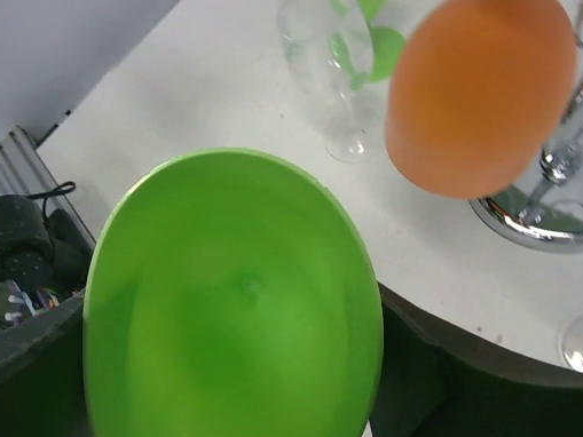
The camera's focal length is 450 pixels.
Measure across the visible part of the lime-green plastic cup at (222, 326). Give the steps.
Actual size ≈ 7.0 cm
Edge pixels: (86, 326), (380, 326)
Size in pixels = 380 - 86 = 294 px
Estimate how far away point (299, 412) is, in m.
0.12
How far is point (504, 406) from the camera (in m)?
0.06
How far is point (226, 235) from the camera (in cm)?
13.1
